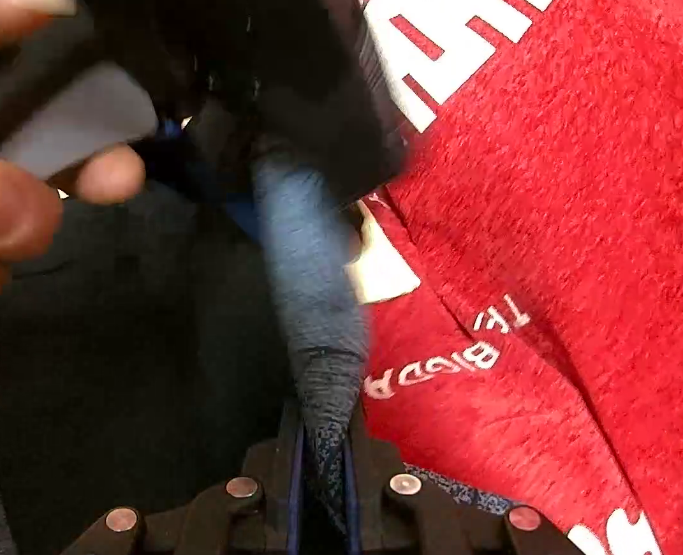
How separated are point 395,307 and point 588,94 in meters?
0.285

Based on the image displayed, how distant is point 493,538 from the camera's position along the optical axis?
5.9cm

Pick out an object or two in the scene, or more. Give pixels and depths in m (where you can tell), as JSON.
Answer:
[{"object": "black pants", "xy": [125, 323]}, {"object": "red blanket", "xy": [616, 233], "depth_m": 0.283}]

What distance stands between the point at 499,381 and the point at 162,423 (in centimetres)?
28.4

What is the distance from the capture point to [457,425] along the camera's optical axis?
0.882 feet

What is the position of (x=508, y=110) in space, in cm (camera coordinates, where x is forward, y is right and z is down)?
(34.4, 16.8, -17.0)

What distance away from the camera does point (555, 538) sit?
51mm

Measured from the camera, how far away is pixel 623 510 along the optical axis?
0.799 ft

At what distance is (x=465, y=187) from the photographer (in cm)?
37.5

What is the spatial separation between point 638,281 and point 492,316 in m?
0.151

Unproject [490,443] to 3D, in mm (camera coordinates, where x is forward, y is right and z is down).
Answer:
(262, 114, 122)

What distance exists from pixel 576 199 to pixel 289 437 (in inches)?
13.12

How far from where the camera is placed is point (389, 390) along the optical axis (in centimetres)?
28.6

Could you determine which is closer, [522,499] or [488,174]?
[522,499]

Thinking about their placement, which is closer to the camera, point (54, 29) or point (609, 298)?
point (54, 29)

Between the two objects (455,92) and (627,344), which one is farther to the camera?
(455,92)

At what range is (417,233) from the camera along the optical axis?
0.399 metres

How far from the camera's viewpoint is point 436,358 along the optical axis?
332 mm
